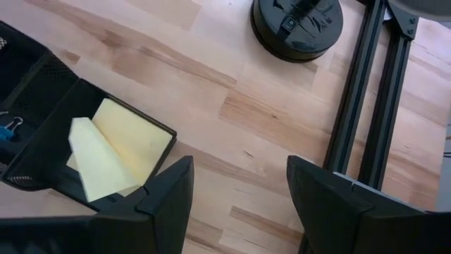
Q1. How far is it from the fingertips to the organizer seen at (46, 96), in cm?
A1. 17.4

